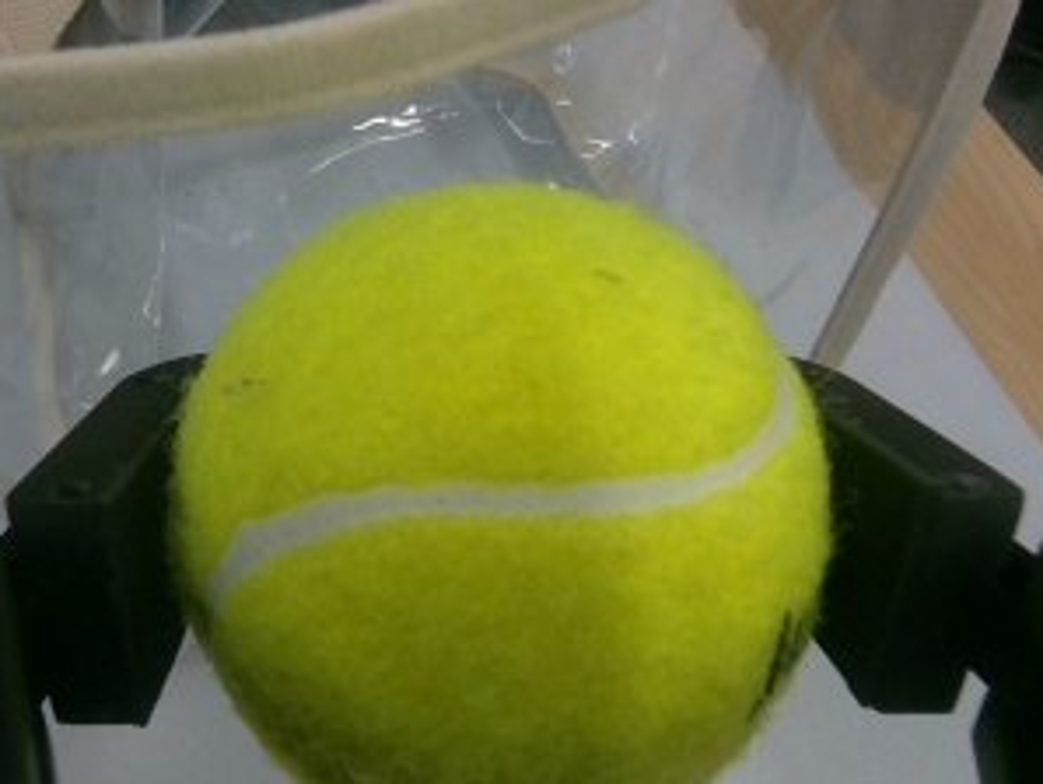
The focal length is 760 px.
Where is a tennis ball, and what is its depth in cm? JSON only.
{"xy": [502, 512], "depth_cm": 6.0}
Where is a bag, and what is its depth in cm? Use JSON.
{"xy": [50, 180], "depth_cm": 33.8}
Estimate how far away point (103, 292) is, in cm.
32.0
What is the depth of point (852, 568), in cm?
8.1
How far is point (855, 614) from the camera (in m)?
0.081
